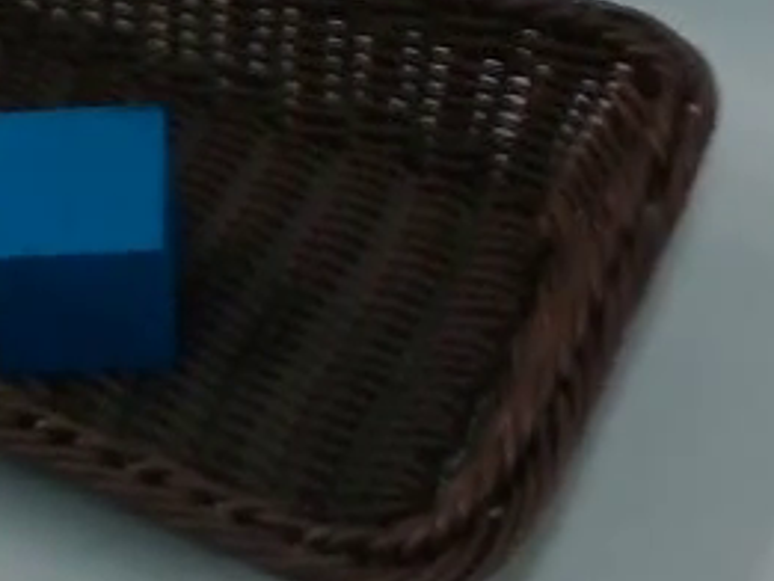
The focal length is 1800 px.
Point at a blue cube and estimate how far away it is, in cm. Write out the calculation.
Pixel: (72, 241)
Opposite edges: (65, 107), (79, 373)
Size in pixels = sqrt((79 - 65)^2 + (373 - 107)^2) = 266 px
Physical size ≈ 7.0 cm
Distance = focal length * physical size / size in pixels = 1800 * 7.0 / 266 = 47.4 cm
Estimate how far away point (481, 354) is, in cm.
47.7
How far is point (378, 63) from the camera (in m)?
0.516
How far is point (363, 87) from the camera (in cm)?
52.1
